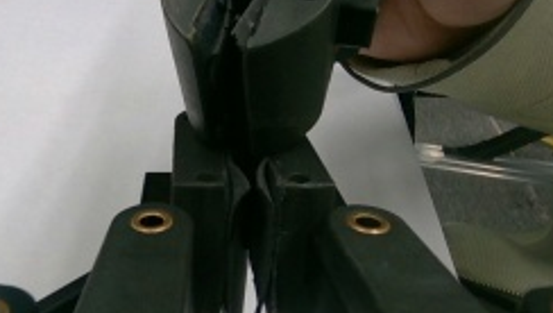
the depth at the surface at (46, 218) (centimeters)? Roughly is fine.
The camera is 21 centimeters from the surface at (46, 218).
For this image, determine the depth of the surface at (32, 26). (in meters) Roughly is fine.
Estimated at 0.35 meters.
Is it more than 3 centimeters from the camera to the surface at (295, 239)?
Yes
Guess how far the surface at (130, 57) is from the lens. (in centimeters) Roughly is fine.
About 33 centimeters.
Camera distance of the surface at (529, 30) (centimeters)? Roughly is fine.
20 centimeters, roughly.
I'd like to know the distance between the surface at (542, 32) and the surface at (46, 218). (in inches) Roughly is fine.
I'd say 9 inches.
